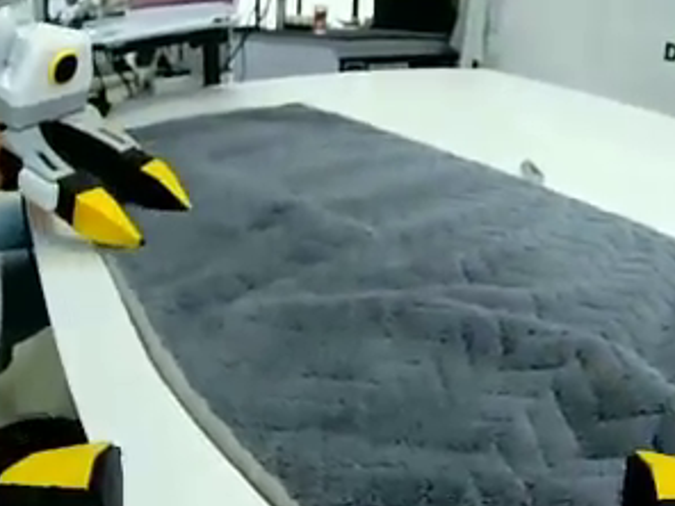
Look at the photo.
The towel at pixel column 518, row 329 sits 20.4 cm from the camera.
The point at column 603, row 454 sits 13.9 cm from the camera.
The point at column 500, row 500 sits 12.9 cm from the camera.
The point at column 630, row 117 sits 76.6 cm from the camera.
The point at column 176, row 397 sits 17.8 cm from the camera.
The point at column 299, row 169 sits 39.6 cm from the camera.
